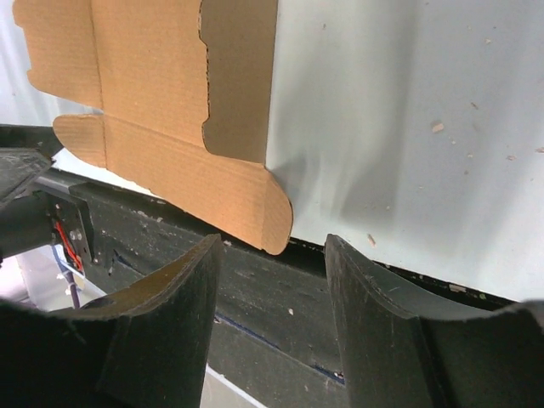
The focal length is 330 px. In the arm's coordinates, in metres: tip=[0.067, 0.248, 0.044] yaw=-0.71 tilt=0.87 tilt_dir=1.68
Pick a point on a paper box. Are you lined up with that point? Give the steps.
Paper box: at (212, 183)
Going straight down, the gripper lands at: (311, 224)
Offset right in the picture ≈ -0.072 m
Offset up in the picture ≈ 0.010 m
Picture right, in the arm's axes = (cos(yaw), sin(yaw)) = (cos(-0.71), sin(-0.71)) = (0.758, -0.652)
Picture up, in the arm's axes = (-sin(yaw), cos(yaw)) = (0.652, 0.758)
Move = offset right × picture right + offset up × picture up = -0.072 × (0.758, -0.652) + 0.010 × (0.652, 0.758) = (-0.048, 0.055) m
New position = tip + move = (0.067, 0.248) + (-0.048, 0.055) = (0.019, 0.303) m
Length of the move = √((-0.048)² + 0.055²) = 0.073 m
Lined up (within 0.02 m)? 0.073 ≥ 0.02, so no
